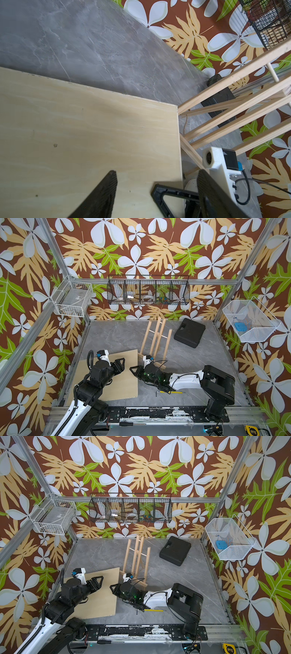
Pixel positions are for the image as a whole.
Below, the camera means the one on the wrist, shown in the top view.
<question>Let me check the distance from pixel (9, 64) to pixel (258, 153). (Unit: millimetres)</question>
<answer>~1004 millimeters</answer>
<question>What depth would a depth sensor at the camera report for pixel (125, 43) in millimetres?</question>
<answer>~409 millimeters</answer>
<question>Where along the depth axis is the plywood board at (76, 122), counting from the camera in millimetres?</question>
<answer>~185 millimeters</answer>
<question>depth from camera for pixel (170, 124)
(Unit: millimetres)</question>
<answer>~224 millimeters</answer>
